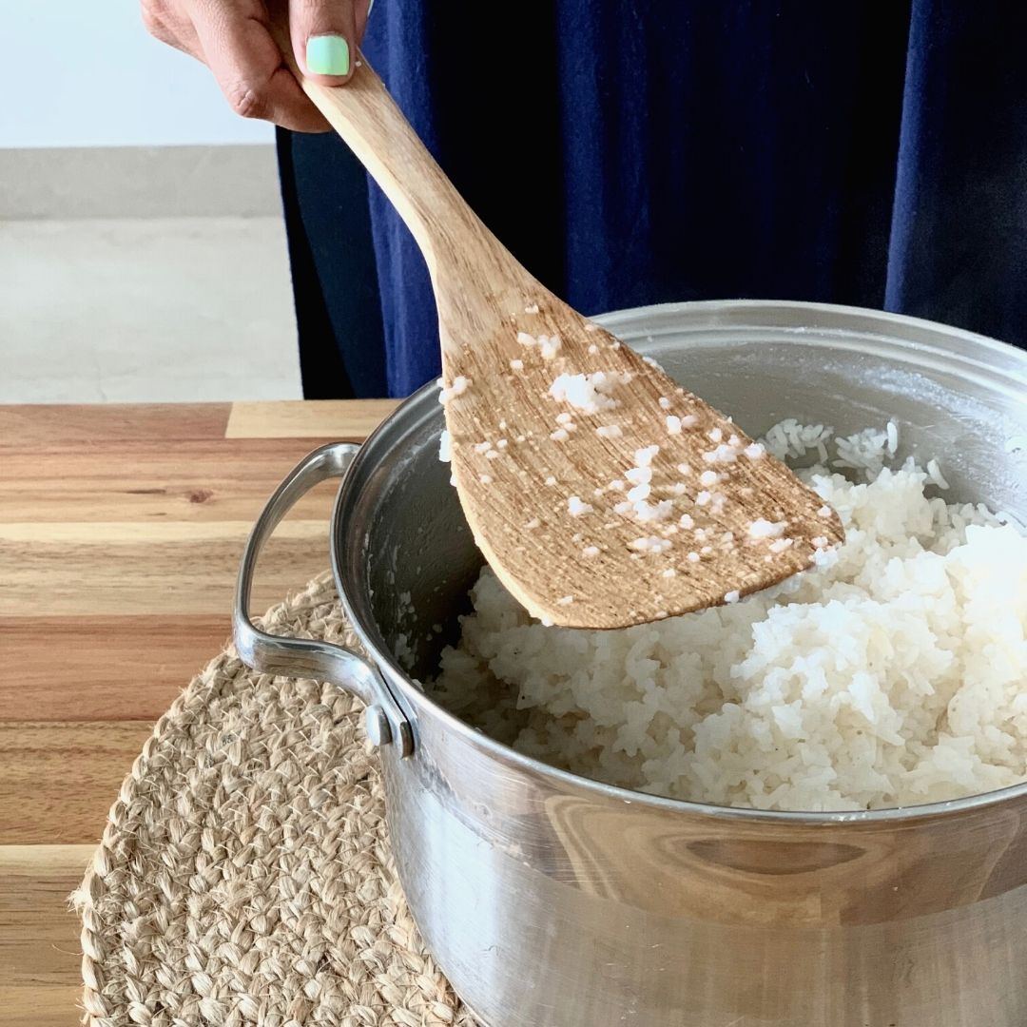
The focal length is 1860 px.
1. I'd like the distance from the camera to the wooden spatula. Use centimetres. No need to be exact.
60
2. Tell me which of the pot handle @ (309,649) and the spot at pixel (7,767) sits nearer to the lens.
pot handle @ (309,649)
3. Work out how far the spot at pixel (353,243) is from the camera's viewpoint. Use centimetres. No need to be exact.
87
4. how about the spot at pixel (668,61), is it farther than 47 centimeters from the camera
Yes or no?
yes
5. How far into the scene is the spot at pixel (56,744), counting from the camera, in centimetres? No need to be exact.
67
